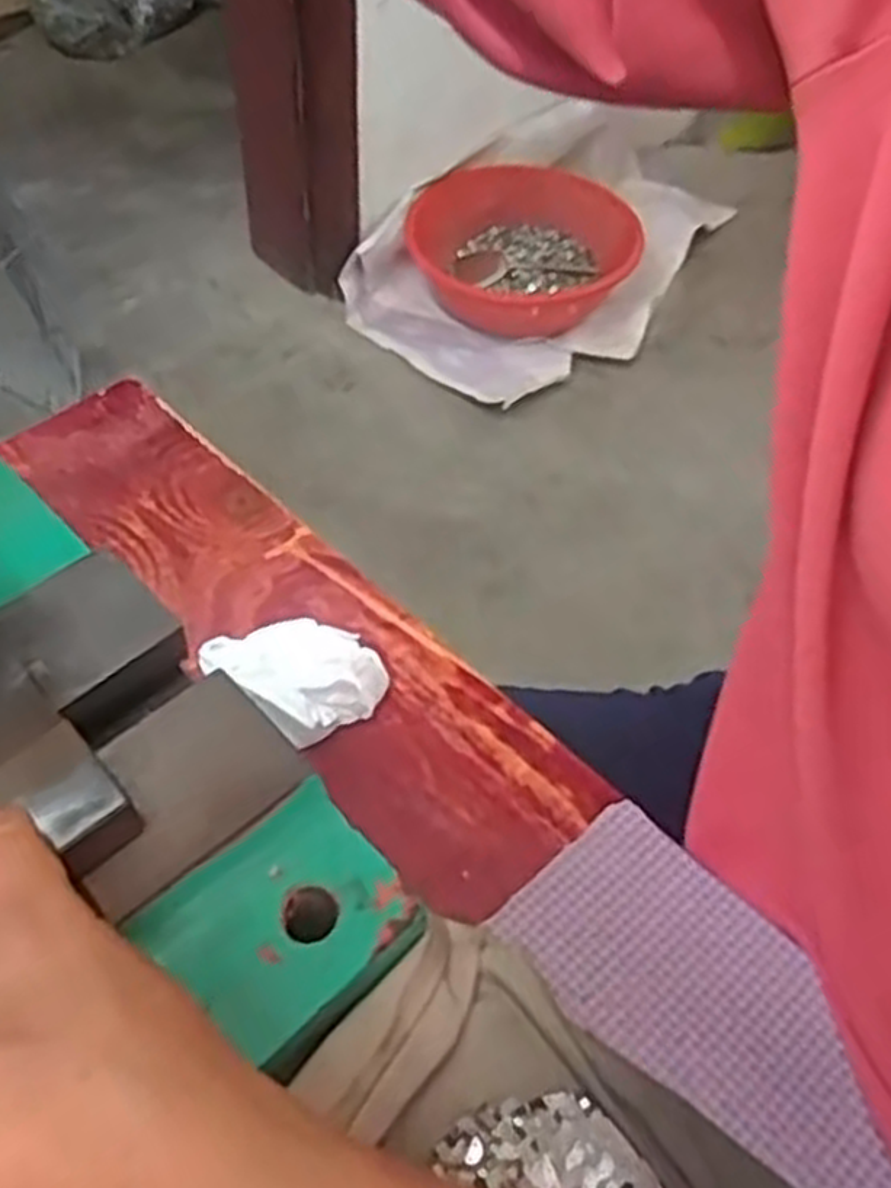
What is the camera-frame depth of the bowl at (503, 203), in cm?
179.2
